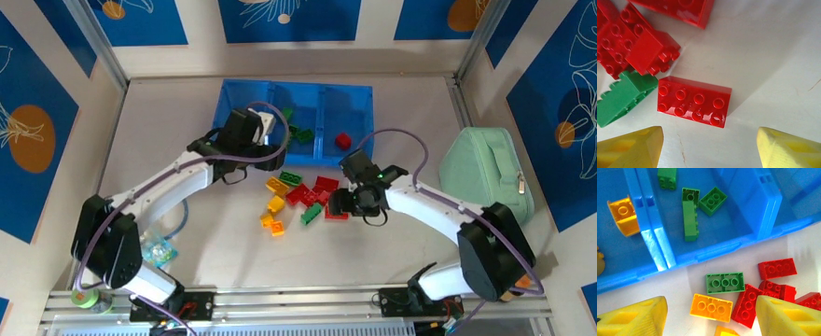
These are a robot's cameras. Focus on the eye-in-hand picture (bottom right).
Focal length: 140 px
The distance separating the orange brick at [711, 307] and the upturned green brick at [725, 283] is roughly 1.8 inches.
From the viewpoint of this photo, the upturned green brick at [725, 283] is 9.2 inches away.
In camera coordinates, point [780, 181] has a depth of 12.8 inches.
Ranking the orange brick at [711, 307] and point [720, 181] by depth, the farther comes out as point [720, 181].
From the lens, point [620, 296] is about 8.5 inches away.
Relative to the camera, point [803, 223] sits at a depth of 9.6 inches.
